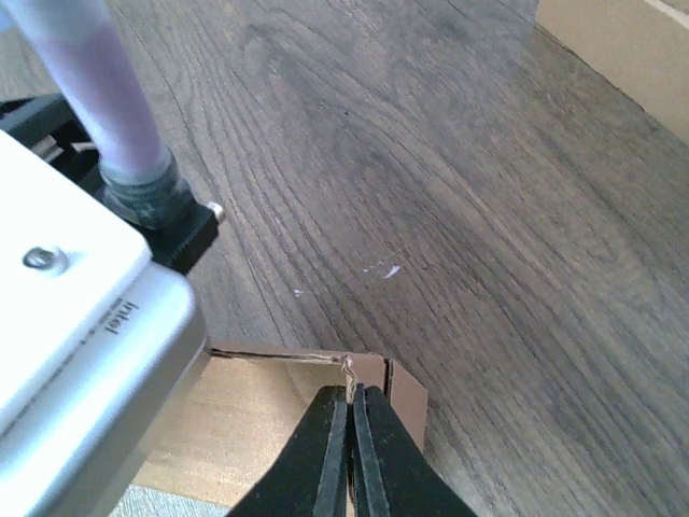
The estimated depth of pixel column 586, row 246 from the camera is 0.257 m.
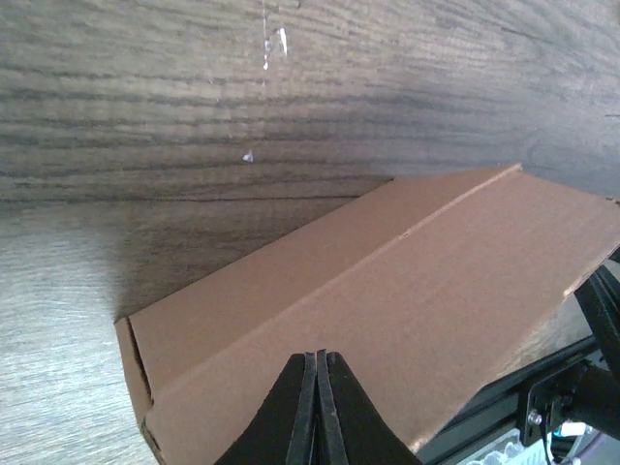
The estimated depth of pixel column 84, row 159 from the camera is 0.158 m.
